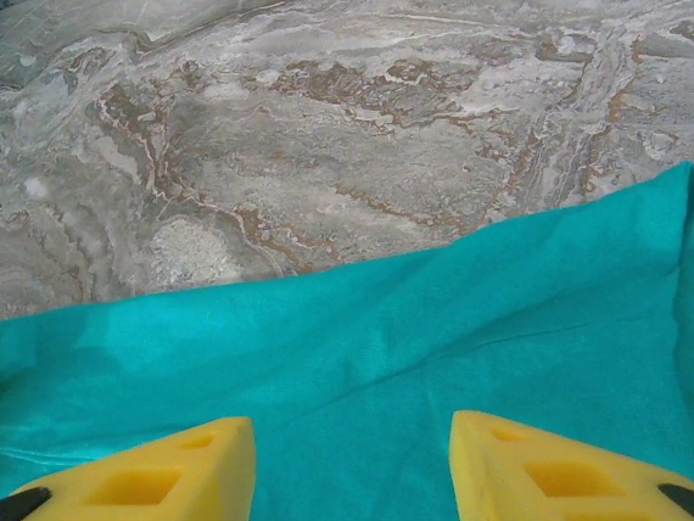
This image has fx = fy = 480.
<question>Can you see whether the point at 229,169 or the point at 286,448 is farther from the camera?
A: the point at 229,169
B: the point at 286,448</question>
<answer>A</answer>
<question>Can you see whether the point at 27,257 or the point at 127,351 is farther from the camera?
A: the point at 127,351
B: the point at 27,257</question>
<answer>B</answer>
<question>Can you see whether the point at 37,265 or the point at 676,423 is farther from the camera?
A: the point at 676,423
B: the point at 37,265</question>
<answer>B</answer>
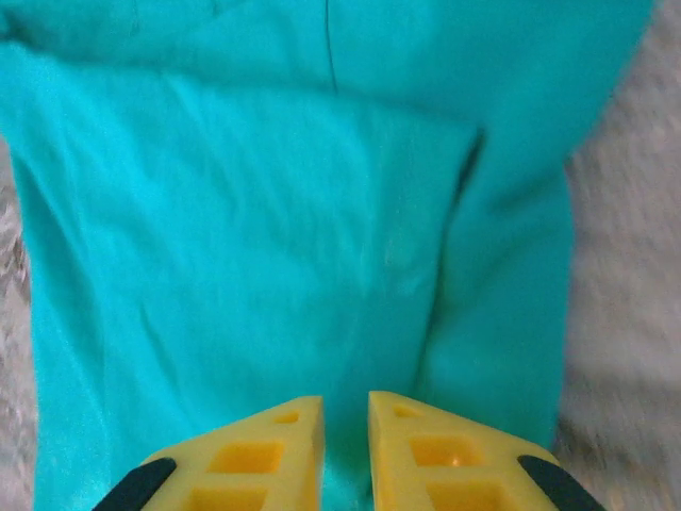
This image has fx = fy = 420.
<question>Can you see whether the point at 106,213 or the point at 647,19 is farther from the camera?
A: the point at 106,213
B: the point at 647,19</question>
<answer>A</answer>
<question>Can you see whether the point at 285,110 or the point at 56,145 is farther from the camera?
A: the point at 56,145
B: the point at 285,110</question>
<answer>A</answer>
<question>Can you see whether the point at 232,210 or the point at 446,224 is farther from the camera?
A: the point at 232,210
B: the point at 446,224</question>
<answer>A</answer>
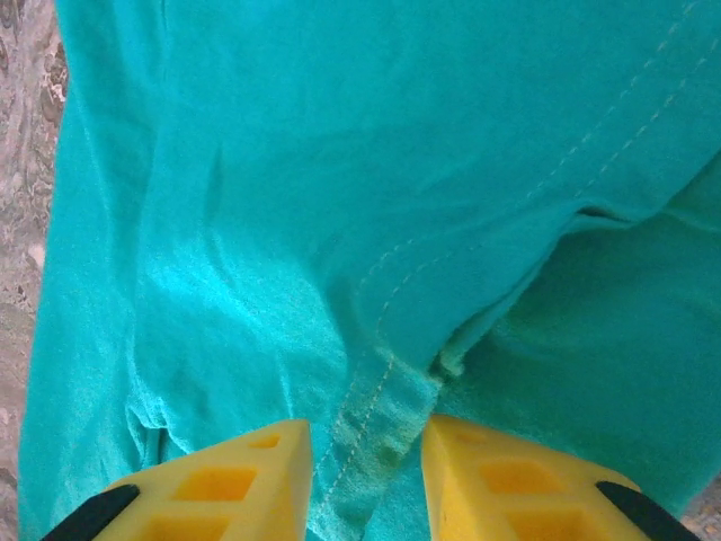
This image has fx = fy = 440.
<question>Can you see whether the point at 61,151 or the point at 18,266 is farther from the camera?
A: the point at 18,266
B: the point at 61,151</question>
<answer>A</answer>
<question>Can you see whether the point at 64,138 or the point at 539,229 is farther from the camera?
A: the point at 64,138
B: the point at 539,229</question>
<answer>A</answer>
<question>Can you see whether the point at 125,92 or the point at 32,153 is farther from the camera?
A: the point at 125,92
B: the point at 32,153</question>
<answer>B</answer>
